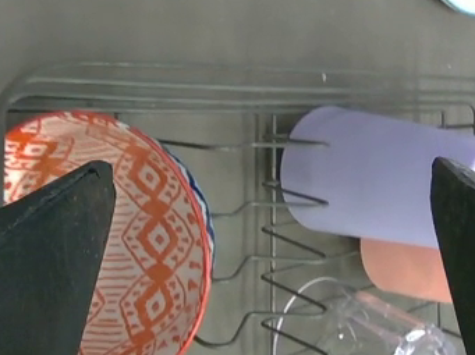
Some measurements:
Measured from the fingertips, the patterned bowl at (148, 258) is 14 centimeters away.
